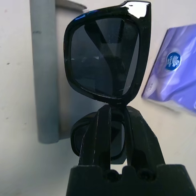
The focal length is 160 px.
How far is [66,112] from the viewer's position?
0.665 ft

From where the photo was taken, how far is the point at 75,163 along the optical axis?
0.231 m

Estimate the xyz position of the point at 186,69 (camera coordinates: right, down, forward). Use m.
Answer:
(0.120, -0.039, 0.214)

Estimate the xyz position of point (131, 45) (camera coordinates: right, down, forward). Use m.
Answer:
(0.020, -0.032, 0.098)

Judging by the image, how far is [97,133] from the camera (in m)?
0.090

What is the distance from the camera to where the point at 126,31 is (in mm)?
95

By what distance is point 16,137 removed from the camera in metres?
0.185

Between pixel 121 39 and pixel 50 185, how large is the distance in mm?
215

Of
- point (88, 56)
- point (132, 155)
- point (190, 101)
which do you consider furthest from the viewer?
point (190, 101)

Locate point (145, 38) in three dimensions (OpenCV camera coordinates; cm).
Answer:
(2.8, -3.5, 9.3)

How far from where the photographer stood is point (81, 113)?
8.39 inches

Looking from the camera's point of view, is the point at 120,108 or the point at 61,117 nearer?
the point at 120,108

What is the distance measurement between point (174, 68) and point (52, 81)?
6.32 inches

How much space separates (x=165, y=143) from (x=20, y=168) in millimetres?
263

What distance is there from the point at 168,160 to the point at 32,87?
312 millimetres

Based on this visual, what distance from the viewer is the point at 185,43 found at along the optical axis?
212 mm

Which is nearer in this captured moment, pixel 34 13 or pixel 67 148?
pixel 34 13

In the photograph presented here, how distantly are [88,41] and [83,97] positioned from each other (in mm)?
114

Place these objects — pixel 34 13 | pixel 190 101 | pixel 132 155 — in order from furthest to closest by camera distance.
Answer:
pixel 190 101 > pixel 34 13 > pixel 132 155

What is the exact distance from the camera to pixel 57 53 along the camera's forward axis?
6.97 inches

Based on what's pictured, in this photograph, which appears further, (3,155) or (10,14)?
(3,155)

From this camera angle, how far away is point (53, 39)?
154 millimetres

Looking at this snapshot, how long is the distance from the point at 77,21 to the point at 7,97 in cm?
12.1
